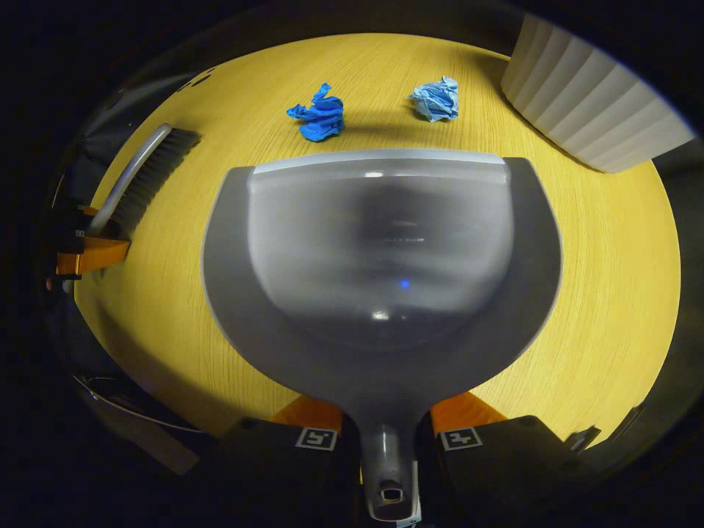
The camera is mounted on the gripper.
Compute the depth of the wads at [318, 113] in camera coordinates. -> 13.9 centimeters from the camera.
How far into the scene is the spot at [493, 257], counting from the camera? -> The depth is 13.3 centimeters.
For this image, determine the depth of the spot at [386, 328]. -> About 13.6 centimeters.
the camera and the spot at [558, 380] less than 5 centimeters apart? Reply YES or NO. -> NO
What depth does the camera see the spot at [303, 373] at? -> I'd say 11.1 centimeters.
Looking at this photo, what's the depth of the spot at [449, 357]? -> The spot at [449, 357] sits about 11.4 centimeters away.
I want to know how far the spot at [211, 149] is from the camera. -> Maybe 18.0 centimeters.
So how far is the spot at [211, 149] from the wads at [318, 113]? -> It's about 12.5 centimeters.
